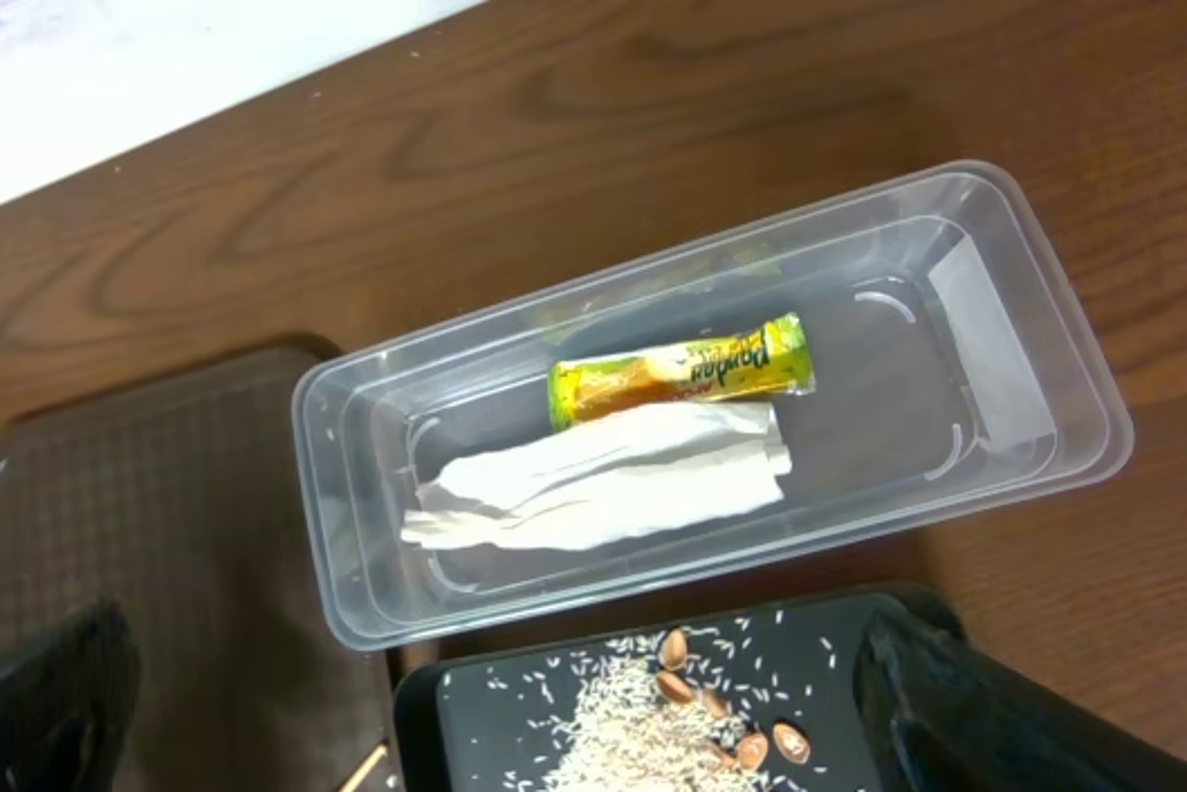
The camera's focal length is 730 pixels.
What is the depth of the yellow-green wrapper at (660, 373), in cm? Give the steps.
Actual size ≈ 13.1 cm
Edge pixels: (548, 391), (808, 351)
Size in the image = √((808 − 548)² + (391 − 351)²) = 263 px
Depth = focal length × actual size / size in the image = 730 × 13.1 / 263 = 36.4 cm
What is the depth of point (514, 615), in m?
0.38
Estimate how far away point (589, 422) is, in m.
0.37
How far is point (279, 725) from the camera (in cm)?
42.4
